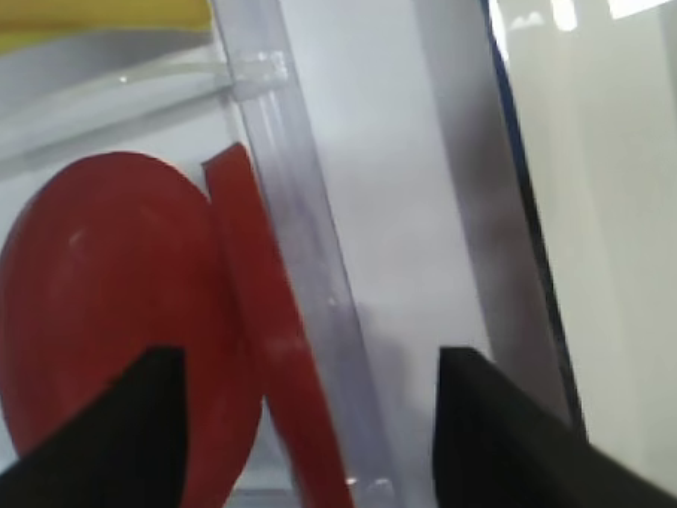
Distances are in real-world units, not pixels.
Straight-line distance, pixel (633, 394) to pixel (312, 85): 10.5 cm.
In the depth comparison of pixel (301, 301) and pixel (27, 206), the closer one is pixel (27, 206).
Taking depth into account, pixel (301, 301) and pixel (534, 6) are 9.4 cm apart.
